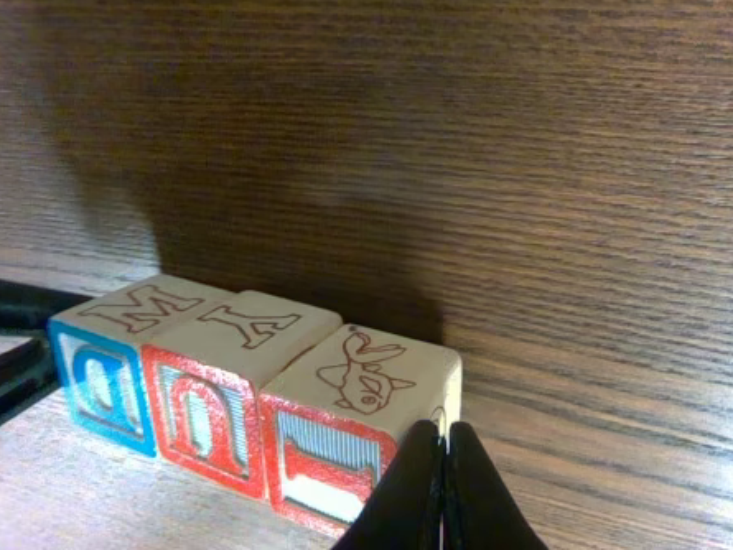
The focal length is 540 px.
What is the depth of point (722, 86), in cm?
9.2
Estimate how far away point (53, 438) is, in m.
0.187
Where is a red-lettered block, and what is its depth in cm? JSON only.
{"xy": [214, 359], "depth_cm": 10.4}
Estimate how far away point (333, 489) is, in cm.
9.7
